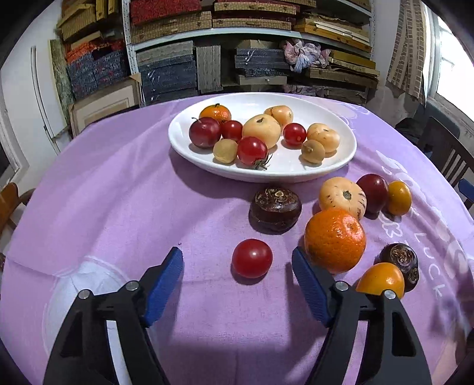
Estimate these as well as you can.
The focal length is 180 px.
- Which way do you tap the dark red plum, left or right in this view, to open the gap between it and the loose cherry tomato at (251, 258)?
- Right.
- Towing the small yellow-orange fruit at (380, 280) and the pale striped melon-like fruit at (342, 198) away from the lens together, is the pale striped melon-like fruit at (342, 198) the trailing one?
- No.
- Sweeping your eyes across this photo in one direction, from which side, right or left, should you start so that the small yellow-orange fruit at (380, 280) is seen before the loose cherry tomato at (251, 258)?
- Right.
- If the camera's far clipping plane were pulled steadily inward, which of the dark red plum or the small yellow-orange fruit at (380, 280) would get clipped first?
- The dark red plum.
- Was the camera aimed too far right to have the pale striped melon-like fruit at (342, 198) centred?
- No.
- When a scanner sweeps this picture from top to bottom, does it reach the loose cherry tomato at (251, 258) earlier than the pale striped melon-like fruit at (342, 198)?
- No.
